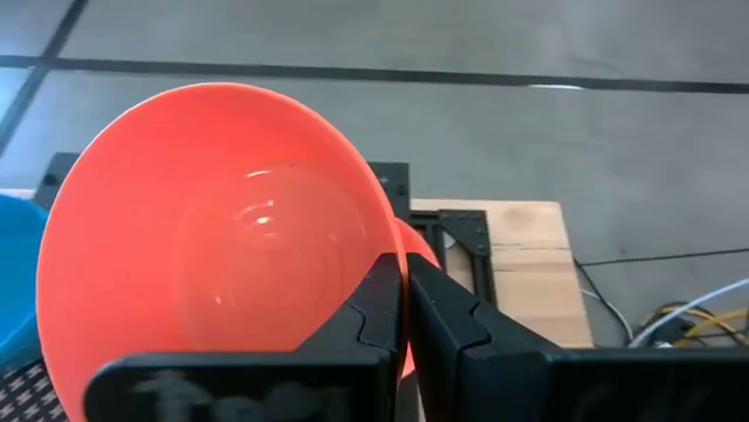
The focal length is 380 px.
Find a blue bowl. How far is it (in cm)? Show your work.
Pixel: (21, 215)
Opposite edges: (23, 199), (23, 365)
Size in pixels = 365 - 199 = 166 px
Real size ≈ 10.7 cm
Depth = focal length × real size / size in pixels = 380 × 10.7 / 166 = 24.5 cm
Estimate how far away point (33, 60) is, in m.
1.688
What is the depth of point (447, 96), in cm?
172.6
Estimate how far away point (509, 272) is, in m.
0.470
